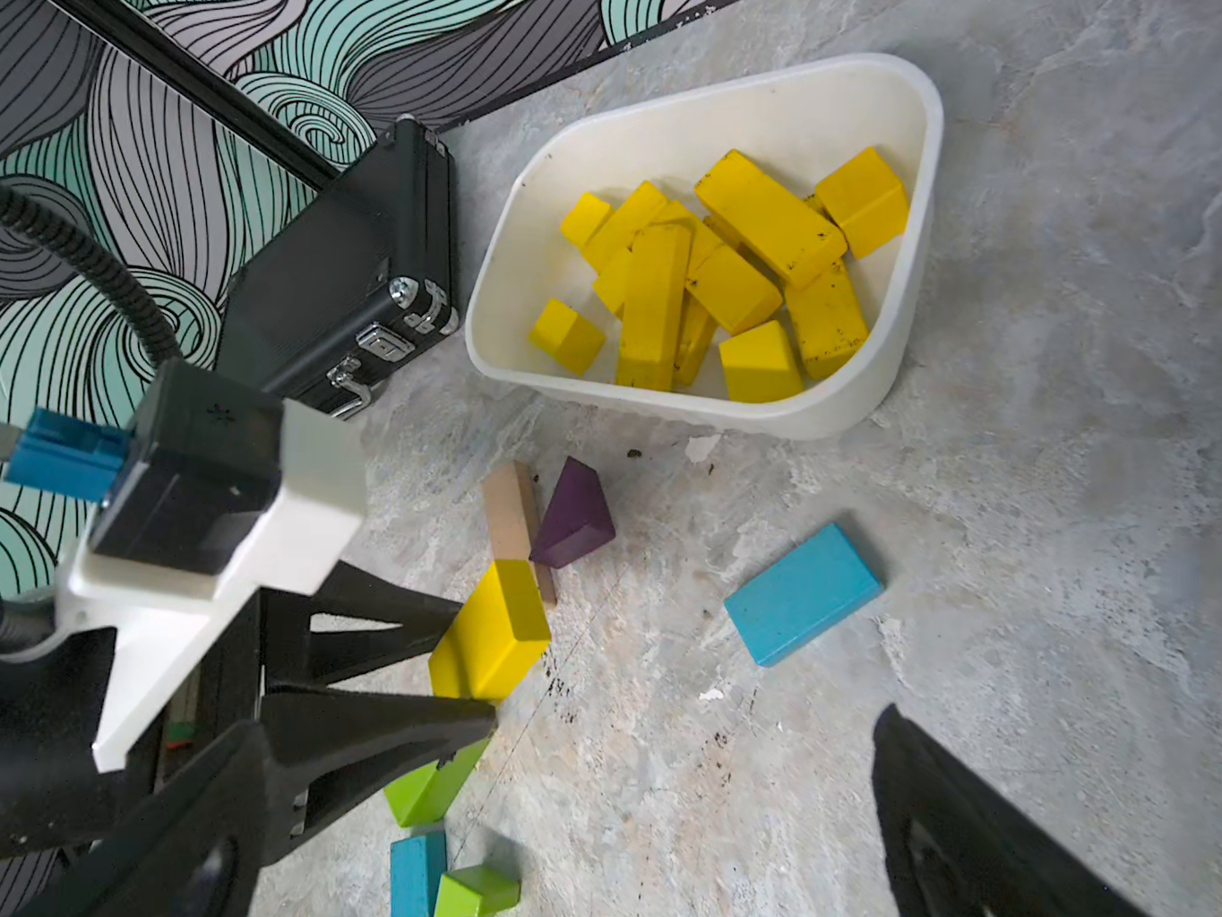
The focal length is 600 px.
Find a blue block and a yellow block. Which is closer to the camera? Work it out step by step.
Blue block: pixel (819, 583), depth ≈ 25.2 cm
Yellow block: pixel (496, 638), depth ≈ 19.7 cm
Depths: 19.7 < 25.2
Closer: yellow block
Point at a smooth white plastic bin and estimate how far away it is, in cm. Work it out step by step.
Location: (806, 116)
Endpoints: (675, 419), (729, 82)
Apparent span = √((729 - 675)² + (419 - 82)²) = 341 px
Physical span ≈ 17.0 cm
Distance = focal length · physical span / apparent span = 600 · 17.0 / 341 = 29.9 cm
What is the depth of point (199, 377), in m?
0.123
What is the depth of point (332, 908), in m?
0.363
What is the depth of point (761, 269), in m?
0.332
